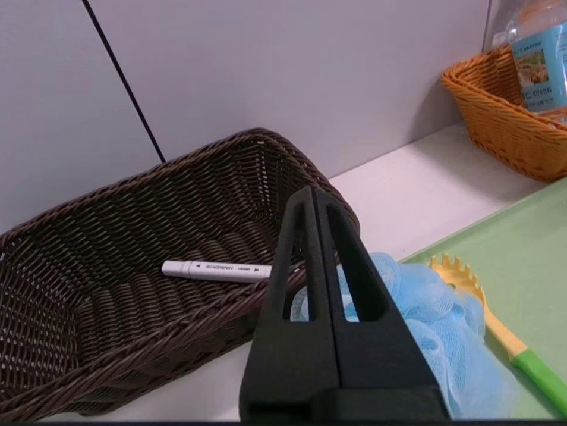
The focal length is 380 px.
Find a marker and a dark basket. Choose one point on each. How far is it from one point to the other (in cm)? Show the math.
Marker: pixel (216, 270), depth ≈ 37.6 cm
Dark basket: pixel (79, 310), depth ≈ 39.0 cm
Offset across the image ≈ 15.0 cm
Depth offset = 39.0 − 37.6 = 1.4 cm
Total distance = √(offset across the image² + depth offset²) = √(15.0² + 1.4²) = 15.1 cm
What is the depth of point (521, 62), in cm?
40.3
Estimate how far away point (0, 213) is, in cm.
35.3
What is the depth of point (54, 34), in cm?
28.9
